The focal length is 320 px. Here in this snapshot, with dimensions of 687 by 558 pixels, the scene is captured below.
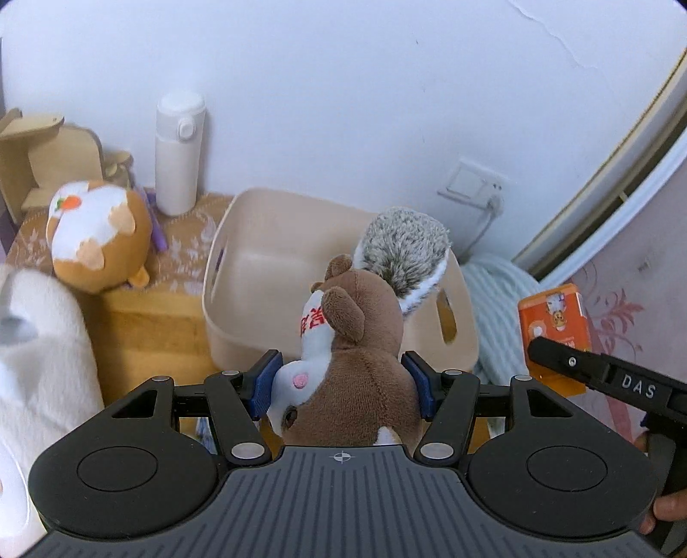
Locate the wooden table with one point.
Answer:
[150, 326]

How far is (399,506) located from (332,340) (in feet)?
0.25

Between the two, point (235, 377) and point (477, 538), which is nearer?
point (477, 538)

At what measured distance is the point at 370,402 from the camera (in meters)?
0.10

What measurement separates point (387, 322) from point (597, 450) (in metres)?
0.09

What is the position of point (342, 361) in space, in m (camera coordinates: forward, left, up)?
(0.109, 0.001, -0.025)

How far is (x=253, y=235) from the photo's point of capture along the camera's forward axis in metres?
0.40

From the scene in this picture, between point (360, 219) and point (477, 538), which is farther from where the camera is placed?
point (360, 219)

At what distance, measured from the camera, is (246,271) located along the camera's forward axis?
399 mm

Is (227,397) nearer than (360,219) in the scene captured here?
Yes

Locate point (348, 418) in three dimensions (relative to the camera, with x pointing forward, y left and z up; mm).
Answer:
(96, -1, -41)

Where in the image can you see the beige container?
(462,339)

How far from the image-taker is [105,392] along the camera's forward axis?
249 millimetres

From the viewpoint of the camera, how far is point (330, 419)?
0.10 meters

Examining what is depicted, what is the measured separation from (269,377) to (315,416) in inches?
1.08

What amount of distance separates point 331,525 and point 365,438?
1.98 inches

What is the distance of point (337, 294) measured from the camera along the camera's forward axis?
119 mm

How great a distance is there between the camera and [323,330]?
123 millimetres

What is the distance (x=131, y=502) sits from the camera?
38 mm

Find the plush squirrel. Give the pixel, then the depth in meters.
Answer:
[357,344], 0.117 meters
